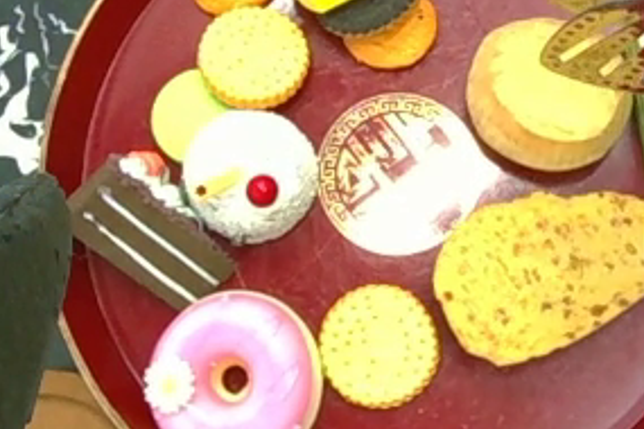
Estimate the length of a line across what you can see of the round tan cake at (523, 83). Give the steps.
Physical size ≈ 6.6 cm
Edge pixels: (483, 41), (596, 161)
Size in the image = √((596 - 483)² + (161 - 41)²) = 165 px
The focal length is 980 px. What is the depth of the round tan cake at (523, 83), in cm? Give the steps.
Depth = focal length · physical size / size in the image = 980 · 6.6 / 165 = 39.2 cm
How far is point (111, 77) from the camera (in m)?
0.444
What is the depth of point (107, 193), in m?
0.388
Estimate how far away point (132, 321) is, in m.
0.413
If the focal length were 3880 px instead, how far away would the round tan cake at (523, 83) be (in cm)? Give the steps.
Depth = focal length · physical size / size in the image = 3880 · 6.6 / 165 = 155.2 cm
